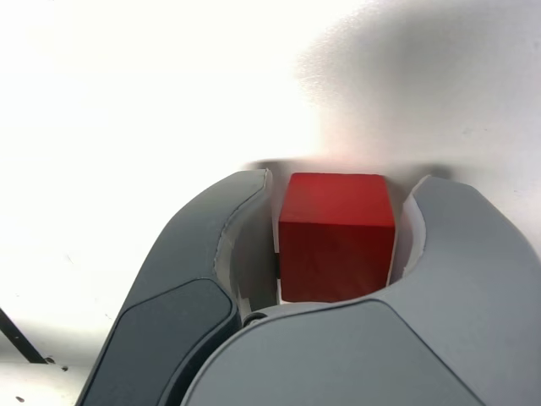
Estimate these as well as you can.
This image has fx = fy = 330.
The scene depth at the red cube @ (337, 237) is 11.4 cm.
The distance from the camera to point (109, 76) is 14.0 cm.
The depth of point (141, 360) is 6.1 cm.
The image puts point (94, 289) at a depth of 21.8 cm.
